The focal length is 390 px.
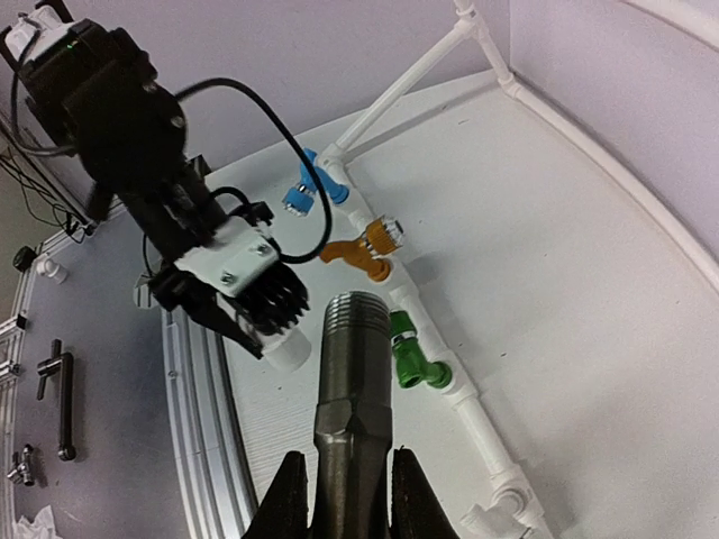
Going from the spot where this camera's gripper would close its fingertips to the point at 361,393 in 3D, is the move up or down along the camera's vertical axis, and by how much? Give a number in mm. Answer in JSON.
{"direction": "up", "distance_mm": 22}

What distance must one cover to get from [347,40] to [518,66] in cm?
41.3

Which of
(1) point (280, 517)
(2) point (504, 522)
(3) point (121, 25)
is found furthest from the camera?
(3) point (121, 25)

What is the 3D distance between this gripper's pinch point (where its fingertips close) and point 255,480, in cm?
39.0

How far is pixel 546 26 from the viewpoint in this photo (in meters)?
0.600

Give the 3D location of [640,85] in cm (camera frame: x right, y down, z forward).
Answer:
(47.0, -30.0, 45.5)

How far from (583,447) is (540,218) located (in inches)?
12.81

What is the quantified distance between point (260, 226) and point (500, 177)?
0.452 metres

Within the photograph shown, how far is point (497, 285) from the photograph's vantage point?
1.579ft

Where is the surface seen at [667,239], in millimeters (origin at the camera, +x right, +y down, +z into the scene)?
(476, -46, 446)

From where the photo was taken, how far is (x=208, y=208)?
24.7 cm

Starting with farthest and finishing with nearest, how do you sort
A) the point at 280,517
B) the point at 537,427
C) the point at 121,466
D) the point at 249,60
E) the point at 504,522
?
the point at 249,60 > the point at 121,466 > the point at 537,427 > the point at 504,522 > the point at 280,517

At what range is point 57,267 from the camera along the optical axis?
675 mm

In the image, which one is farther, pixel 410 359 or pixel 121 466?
pixel 121 466

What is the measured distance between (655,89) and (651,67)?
0.114 ft

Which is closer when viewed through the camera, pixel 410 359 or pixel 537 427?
pixel 410 359

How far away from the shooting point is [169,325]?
21.71 inches

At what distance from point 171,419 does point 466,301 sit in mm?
425

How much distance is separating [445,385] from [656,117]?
54.2cm

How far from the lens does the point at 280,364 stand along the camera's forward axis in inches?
12.09

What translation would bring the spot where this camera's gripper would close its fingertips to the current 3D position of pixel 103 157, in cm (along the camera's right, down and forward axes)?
(-11.9, -10.4, 5.8)

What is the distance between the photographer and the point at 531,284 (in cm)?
46.9

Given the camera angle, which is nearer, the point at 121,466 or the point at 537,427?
the point at 537,427

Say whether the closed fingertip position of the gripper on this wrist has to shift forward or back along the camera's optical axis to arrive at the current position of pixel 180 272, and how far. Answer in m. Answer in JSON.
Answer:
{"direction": "forward", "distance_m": 0.149}

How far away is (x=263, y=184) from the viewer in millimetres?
700

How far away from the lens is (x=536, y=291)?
46.3cm

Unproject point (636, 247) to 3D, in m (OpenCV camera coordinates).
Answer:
(0.413, -0.033, 0.455)
